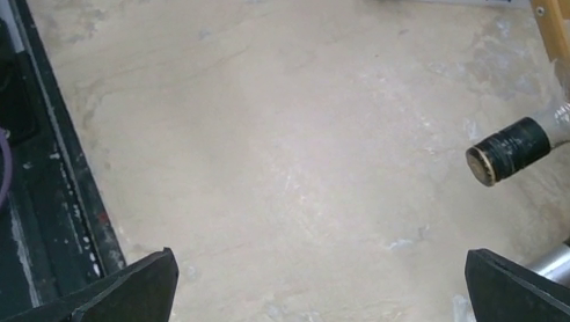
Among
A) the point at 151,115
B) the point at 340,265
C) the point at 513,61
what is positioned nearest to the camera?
the point at 340,265

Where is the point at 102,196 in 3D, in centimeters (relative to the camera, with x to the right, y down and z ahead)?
(-19.0, 3.6, 54.6)

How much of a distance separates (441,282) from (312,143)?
18.5cm

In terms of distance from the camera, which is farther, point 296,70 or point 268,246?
point 296,70

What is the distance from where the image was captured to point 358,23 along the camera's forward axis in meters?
0.564

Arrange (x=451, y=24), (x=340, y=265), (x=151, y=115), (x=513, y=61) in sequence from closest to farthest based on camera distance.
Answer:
1. (x=340, y=265)
2. (x=513, y=61)
3. (x=451, y=24)
4. (x=151, y=115)

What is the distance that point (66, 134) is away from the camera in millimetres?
586

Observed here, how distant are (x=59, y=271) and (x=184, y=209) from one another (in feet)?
0.440

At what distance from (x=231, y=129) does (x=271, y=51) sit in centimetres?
10.4

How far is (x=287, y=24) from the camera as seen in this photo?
0.584m

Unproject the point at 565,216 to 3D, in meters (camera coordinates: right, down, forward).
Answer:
(0.253, 0.050, 0.433)

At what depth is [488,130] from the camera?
0.481 meters

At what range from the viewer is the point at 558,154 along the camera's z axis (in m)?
0.456

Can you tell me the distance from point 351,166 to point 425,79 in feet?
0.408

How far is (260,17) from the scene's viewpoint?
59.7 cm

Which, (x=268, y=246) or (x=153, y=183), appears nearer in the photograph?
(x=268, y=246)

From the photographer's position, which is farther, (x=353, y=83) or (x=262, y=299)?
(x=353, y=83)

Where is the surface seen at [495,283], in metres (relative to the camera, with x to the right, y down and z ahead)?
(0.051, 0.030, 0.119)

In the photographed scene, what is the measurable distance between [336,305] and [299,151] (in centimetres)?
15.6

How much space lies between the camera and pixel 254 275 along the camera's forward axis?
0.477m

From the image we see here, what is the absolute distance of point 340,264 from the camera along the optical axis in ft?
1.517

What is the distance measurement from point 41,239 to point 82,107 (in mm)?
156

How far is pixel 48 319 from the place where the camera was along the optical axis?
0.091 m
